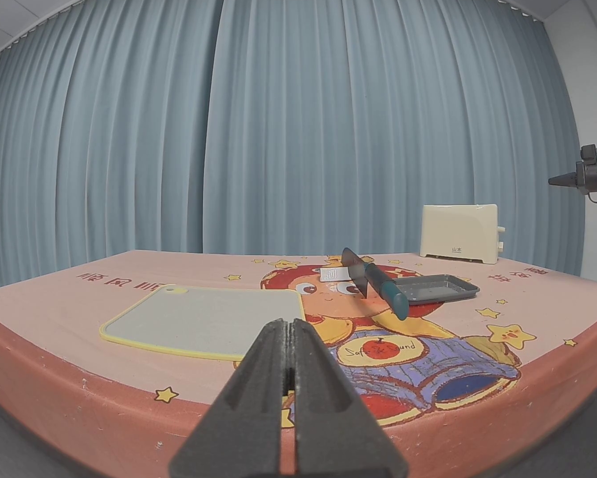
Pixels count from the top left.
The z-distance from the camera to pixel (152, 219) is 1.154 metres.
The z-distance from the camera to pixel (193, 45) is 1.011 metres.
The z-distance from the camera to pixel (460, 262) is 0.573 metres.
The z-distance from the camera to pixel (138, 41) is 0.983 metres.
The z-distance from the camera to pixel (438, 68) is 1.124 metres.
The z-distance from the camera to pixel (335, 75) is 1.107 metres.
